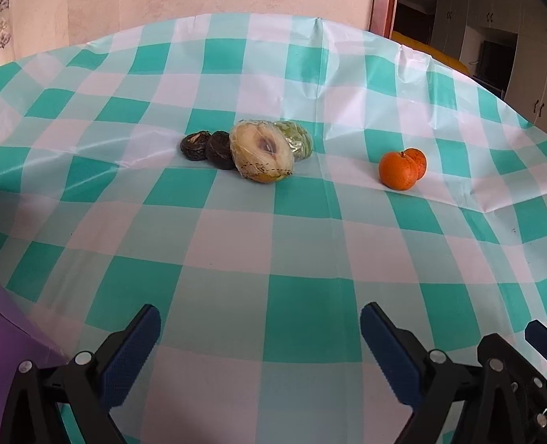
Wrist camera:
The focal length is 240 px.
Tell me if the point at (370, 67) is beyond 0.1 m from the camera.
Yes.
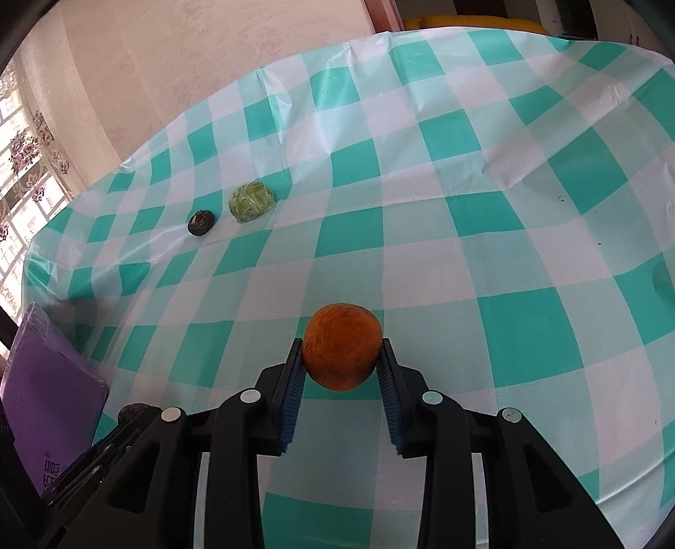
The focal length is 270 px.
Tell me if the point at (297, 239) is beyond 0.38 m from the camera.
No.
